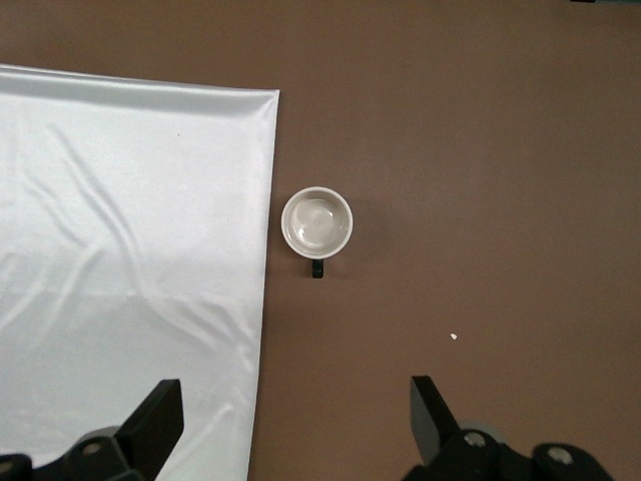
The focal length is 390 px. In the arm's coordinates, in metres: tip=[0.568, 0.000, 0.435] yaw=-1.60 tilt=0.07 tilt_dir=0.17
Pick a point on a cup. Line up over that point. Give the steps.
Cup: at (316, 220)
Where the gripper would land: (317, 270)
Offset right in the picture ≈ 0.000 m
Offset up in the picture ≈ 0.073 m
Picture right, in the arm's axes = (cos(yaw), sin(yaw)) = (cos(-1.60), sin(-1.60)) = (-0.029, -1.000)
Picture up, in the arm's axes = (-sin(yaw), cos(yaw)) = (1.000, -0.029)
Move = offset right × picture right + offset up × picture up = 0.000 × (-0.029, -1.000) + 0.073 × (1.000, -0.029) = (0.073, -0.002) m
Goal = tip + move = (0.568, 0.000) + (0.073, -0.002) = (0.641, -0.002) m
Length of the move = √(0.073² + (-0.002)²) = 0.073 m
Lined up already (within 0.02 m)? 0.073 ≥ 0.02, so no
